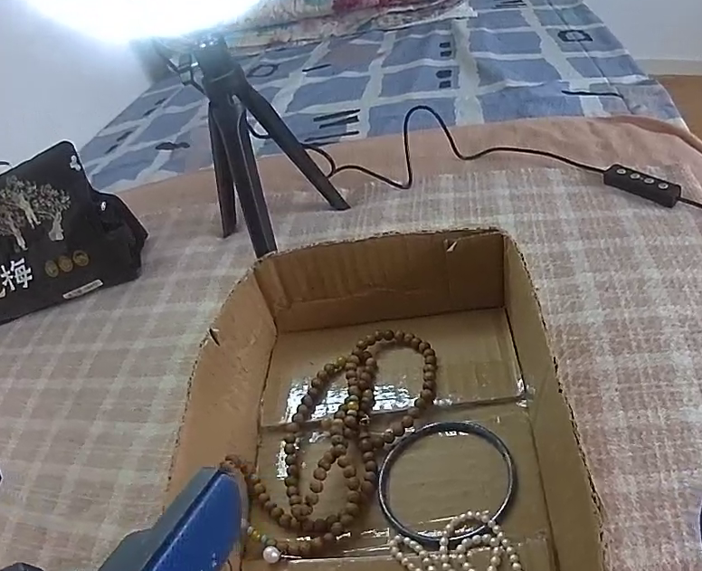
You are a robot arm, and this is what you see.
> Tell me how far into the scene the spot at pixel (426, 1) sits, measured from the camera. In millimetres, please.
1034
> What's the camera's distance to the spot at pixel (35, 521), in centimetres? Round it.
31
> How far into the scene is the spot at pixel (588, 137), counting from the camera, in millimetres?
512
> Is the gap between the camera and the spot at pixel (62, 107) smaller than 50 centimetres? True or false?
False.
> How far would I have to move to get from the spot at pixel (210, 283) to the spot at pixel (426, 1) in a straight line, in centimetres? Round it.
86
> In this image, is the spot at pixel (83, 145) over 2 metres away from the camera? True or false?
False.
